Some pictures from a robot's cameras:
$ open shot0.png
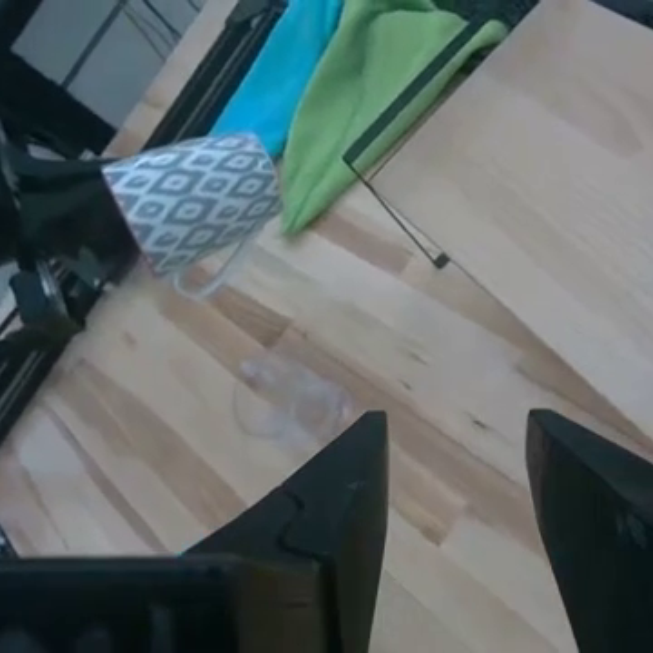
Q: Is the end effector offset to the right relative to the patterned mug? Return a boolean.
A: true
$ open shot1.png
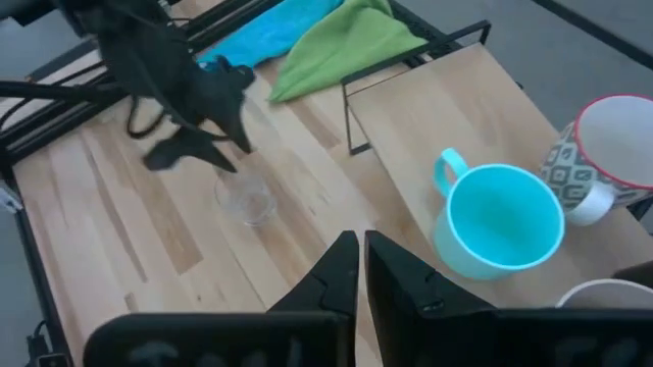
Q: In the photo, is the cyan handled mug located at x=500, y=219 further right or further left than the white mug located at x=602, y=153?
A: left
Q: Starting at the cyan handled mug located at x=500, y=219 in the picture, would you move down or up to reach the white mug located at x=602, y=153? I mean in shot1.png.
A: up
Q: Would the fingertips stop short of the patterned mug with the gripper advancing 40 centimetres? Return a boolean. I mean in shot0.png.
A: false
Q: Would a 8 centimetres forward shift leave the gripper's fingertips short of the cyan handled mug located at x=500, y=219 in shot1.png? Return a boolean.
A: true
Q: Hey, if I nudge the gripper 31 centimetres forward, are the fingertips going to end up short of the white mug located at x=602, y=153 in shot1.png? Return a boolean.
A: false
